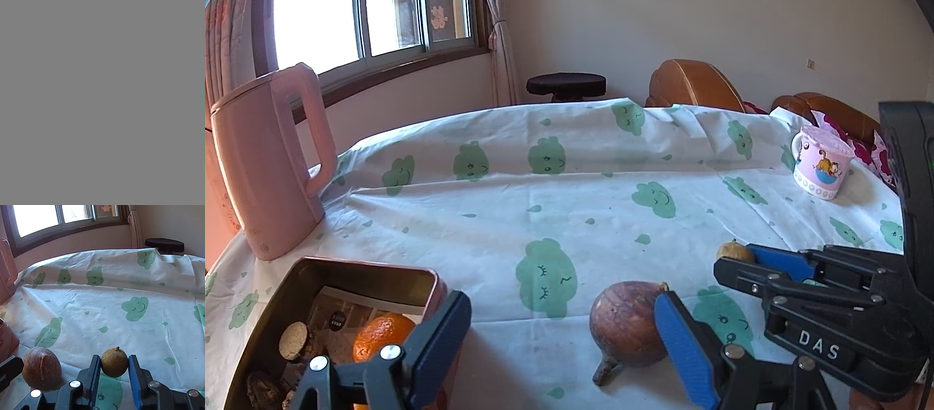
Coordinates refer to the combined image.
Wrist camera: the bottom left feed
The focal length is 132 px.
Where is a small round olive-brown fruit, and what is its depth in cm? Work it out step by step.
Location: (114, 362)
Endpoints: (110, 348), (118, 377)
Apparent size = √((118 − 110)² + (377 − 348)²) = 30 px
Physical size ≈ 2.7 cm
Distance = focal length × physical size / apparent size = 132 × 2.7 / 30 = 11.9 cm
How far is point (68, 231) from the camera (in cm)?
108.8
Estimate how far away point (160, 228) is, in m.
1.711
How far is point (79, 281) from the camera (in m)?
0.304
